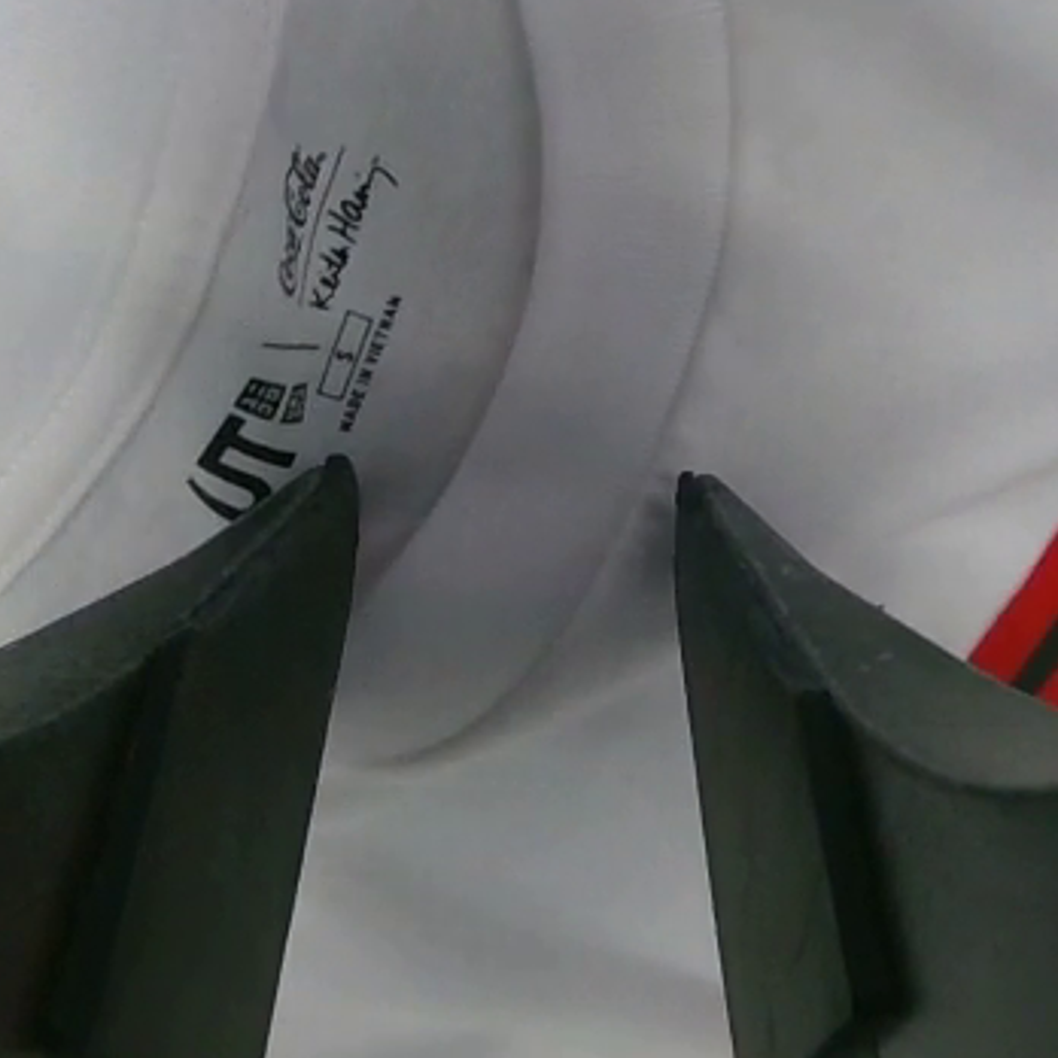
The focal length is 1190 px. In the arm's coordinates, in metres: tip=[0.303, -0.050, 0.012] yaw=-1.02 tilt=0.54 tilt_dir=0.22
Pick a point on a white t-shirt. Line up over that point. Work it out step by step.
White t-shirt: pixel (846, 59)
Spot straight below the gripper: (507, 494)
Offset right in the image ≈ 0.041 m
Offset up in the image ≈ 0.053 m
Image right, in the arm's axes = (cos(yaw), sin(yaw)) = (cos(-1.02), sin(-1.02)) = (0.523, -0.852)
Image up, in the arm's axes = (-sin(yaw), cos(yaw)) = (0.852, 0.523)
Move = offset right × image right + offset up × image up = 0.041 × (0.523, -0.852) + 0.053 × (0.852, 0.523) = (0.067, -0.007) m
Goal = tip + move = (0.303, -0.050) + (0.067, -0.007) = (0.370, -0.057) m
Length of the move = √(0.067² + (-0.007)²) = 0.067 m
Lined up before moving (within 0.02 m)? 0.067 ≥ 0.02, so no
